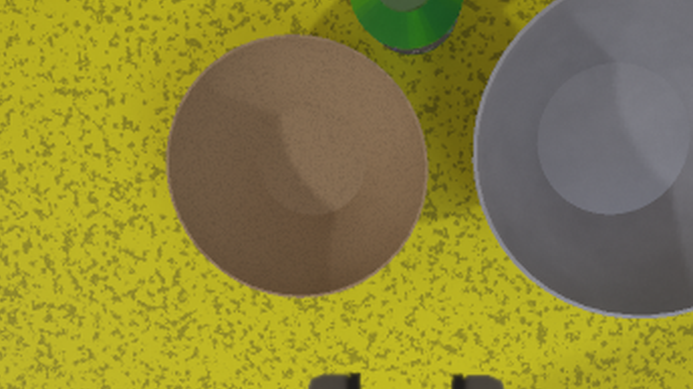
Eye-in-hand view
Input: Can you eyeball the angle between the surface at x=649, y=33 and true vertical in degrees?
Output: 36 deg.
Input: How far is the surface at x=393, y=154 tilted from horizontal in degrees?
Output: 52 deg.
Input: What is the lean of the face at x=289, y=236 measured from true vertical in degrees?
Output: 40 deg.
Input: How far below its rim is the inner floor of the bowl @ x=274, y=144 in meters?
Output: 0.059 meters.
